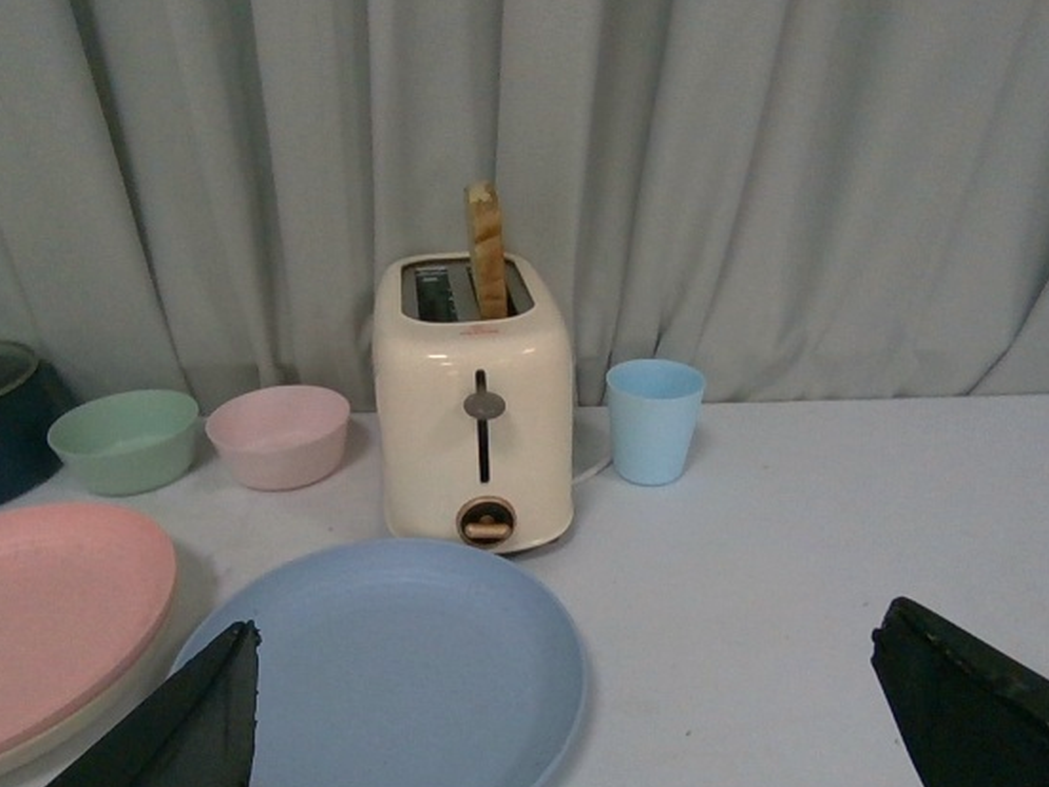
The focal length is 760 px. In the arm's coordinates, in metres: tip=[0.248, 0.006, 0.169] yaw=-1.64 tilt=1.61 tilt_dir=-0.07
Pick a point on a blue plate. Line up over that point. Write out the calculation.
Blue plate: pixel (392, 689)
Going straight down, the gripper lands: below the image
Gap right in the image ≈ -0.064 m
Gap up in the image ≈ 0.241 m
Image right, in the arm's axes = (cos(yaw), sin(yaw)) = (cos(-1.64), sin(-1.64)) = (-0.069, -0.998)
Image up, in the arm's axes = (-sin(yaw), cos(yaw)) = (0.998, -0.069)
Move = gap right × image right + gap up × image up = -0.064 × (-0.069, -0.998) + 0.241 × (0.998, -0.069) = (0.245, 0.047) m
Target = tip + move = (0.248, 0.006) + (0.245, 0.047) = (0.493, 0.053) m
Length of the move = √(0.245² + 0.047²) = 0.249 m
Lined up already (within 0.02 m)? 0.249 ≥ 0.02, so no
